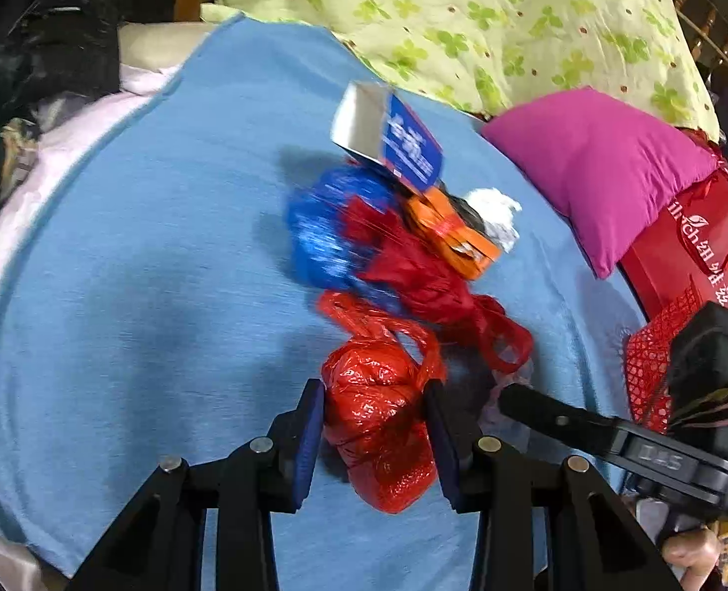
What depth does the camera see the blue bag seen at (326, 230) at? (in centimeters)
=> Somewhere near 16.7 cm.
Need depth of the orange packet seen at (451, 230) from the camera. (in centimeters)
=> I'd say 19.5 cm.
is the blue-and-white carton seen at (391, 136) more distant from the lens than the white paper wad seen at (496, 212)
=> No
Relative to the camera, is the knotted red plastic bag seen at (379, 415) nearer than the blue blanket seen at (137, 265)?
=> Yes
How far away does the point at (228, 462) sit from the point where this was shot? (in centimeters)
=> Depth: 6.8 cm.
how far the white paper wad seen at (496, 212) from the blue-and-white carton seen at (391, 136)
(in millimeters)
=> Estimated: 149 mm.
